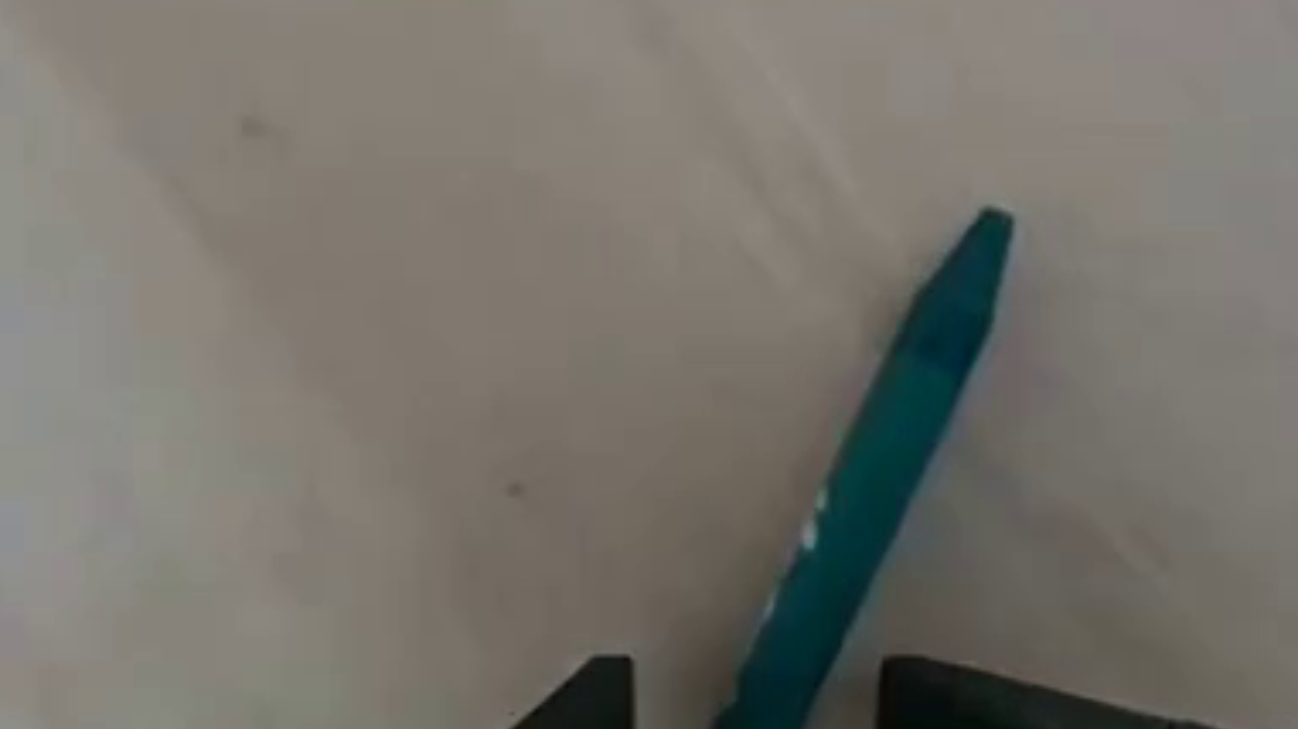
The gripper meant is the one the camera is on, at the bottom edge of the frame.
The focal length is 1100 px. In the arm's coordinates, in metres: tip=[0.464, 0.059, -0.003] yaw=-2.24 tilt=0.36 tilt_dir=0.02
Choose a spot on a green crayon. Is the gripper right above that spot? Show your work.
Green crayon: at (822, 594)
Where the gripper would land: (791, 678)
Offset right in the picture ≈ 0.003 m
Offset up in the picture ≈ 0.010 m
Picture right, in the arm's axes = (cos(yaw), sin(yaw)) = (cos(-2.24), sin(-2.24)) = (-0.620, -0.784)
Picture up, in the arm's axes = (-sin(yaw), cos(yaw)) = (0.784, -0.620)
Move = offset right × picture right + offset up × picture up = 0.003 × (-0.620, -0.784) + 0.010 × (0.784, -0.620) = (0.006, -0.009) m
New position = tip + move = (0.464, 0.059) + (0.006, -0.009) = (0.470, 0.050) m
Distance to move = √(0.006² + (-0.009)²) = 0.011 m
Lined up (within 0.02 m)? 0.011 < 0.02, so yes
